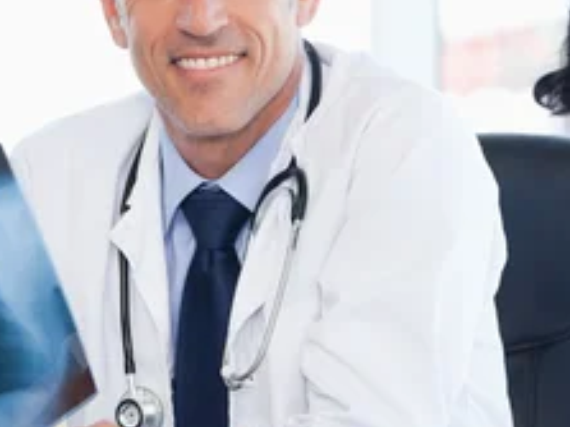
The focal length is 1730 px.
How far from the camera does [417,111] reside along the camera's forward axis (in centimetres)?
190

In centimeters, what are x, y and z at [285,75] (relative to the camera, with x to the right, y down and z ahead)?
(0, -15, 193)

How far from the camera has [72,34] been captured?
3.96 m

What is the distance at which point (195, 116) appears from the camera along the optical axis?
186cm

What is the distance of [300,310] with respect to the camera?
1.79 meters

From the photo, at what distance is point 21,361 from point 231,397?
0.44m

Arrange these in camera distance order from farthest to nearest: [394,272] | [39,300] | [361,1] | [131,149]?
[361,1]
[131,149]
[394,272]
[39,300]

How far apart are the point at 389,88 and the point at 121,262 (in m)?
0.36

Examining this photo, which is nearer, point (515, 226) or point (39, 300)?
point (39, 300)

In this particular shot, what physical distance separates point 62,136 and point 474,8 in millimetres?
1653

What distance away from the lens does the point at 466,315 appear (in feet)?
5.77

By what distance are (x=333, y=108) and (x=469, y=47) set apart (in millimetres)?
1685

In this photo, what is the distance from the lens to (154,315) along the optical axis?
187 cm

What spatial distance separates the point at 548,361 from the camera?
1.98m

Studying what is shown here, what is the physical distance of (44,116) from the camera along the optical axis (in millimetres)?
4010

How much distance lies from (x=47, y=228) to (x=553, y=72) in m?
0.66

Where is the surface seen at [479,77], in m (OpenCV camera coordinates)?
(0.40, -0.28, 3.60)

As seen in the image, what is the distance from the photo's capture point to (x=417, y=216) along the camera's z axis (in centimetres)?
177

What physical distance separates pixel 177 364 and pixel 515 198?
0.45 meters

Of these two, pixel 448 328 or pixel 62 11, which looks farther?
pixel 62 11

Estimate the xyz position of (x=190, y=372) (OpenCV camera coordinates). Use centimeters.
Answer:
(-10, 17, 184)

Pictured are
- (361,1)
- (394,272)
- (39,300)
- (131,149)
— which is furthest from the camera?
(361,1)

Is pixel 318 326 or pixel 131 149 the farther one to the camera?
pixel 131 149
